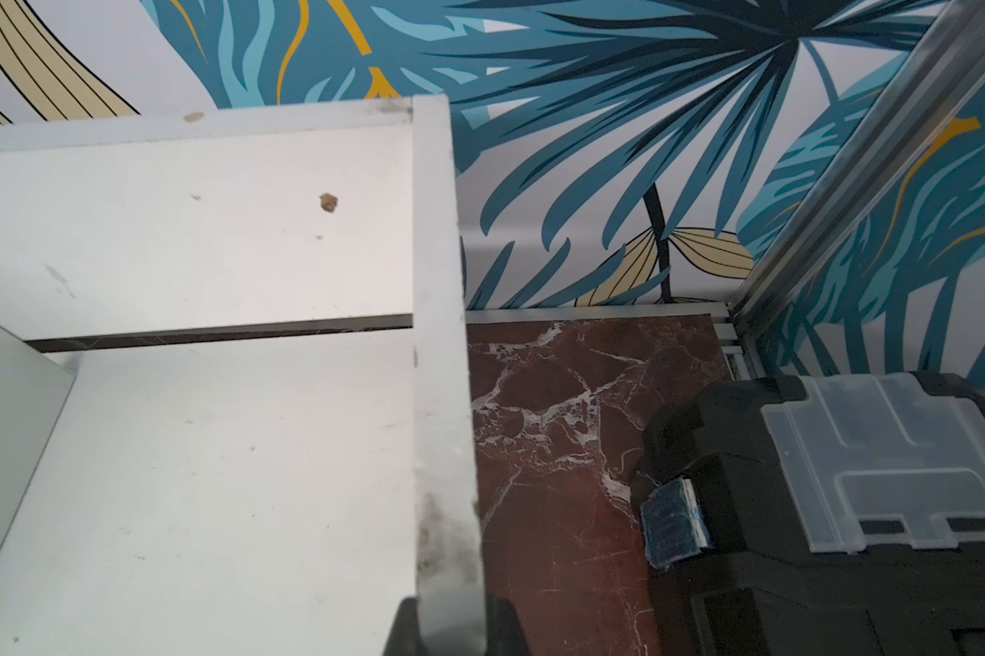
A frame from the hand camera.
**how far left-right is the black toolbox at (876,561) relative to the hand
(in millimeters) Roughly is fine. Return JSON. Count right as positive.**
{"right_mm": 217}

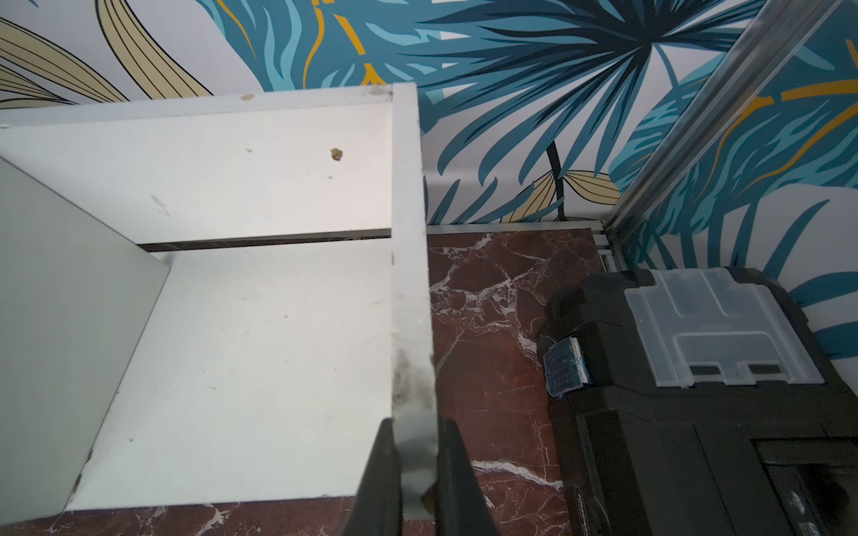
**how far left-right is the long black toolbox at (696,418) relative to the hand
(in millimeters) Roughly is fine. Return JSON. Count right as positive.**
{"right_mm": 207}

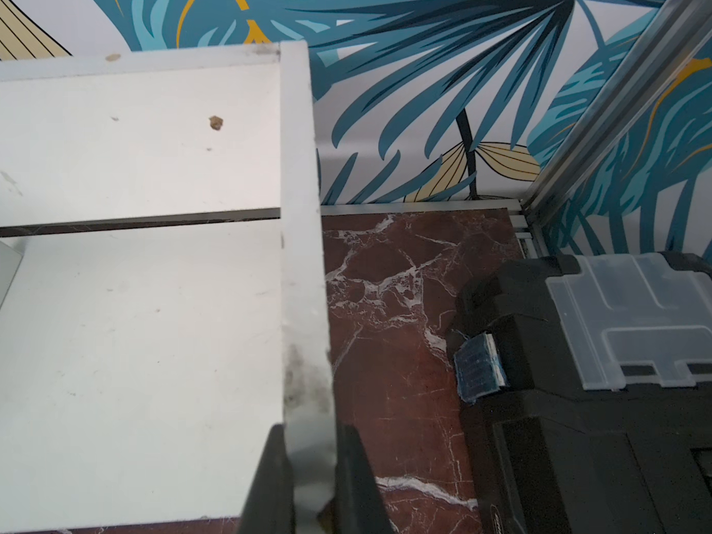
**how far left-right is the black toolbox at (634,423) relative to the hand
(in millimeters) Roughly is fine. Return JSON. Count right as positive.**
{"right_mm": 209}

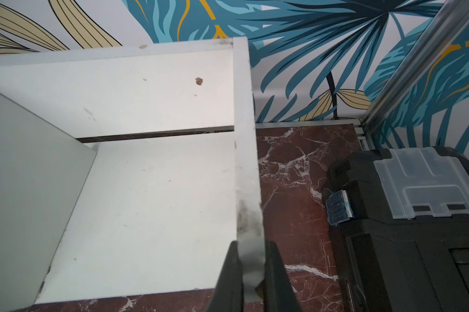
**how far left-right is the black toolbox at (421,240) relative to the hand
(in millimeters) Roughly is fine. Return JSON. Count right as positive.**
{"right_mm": 209}

